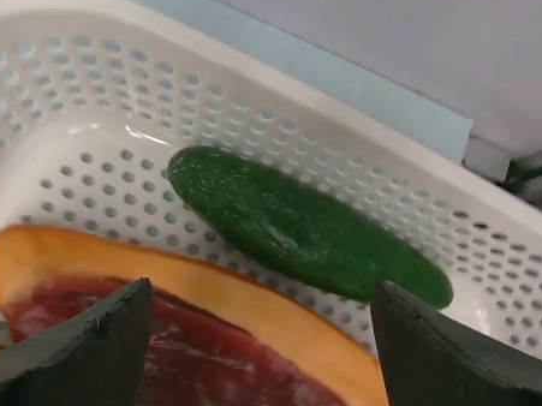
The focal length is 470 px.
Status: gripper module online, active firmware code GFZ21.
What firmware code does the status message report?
The status message reports firmware code GFZ21.
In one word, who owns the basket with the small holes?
Unknown
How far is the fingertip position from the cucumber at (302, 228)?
80 mm
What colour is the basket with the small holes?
The basket is white.
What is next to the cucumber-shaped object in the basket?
A dark red item with an orange-tan edge is next to it.
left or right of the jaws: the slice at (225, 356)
Left
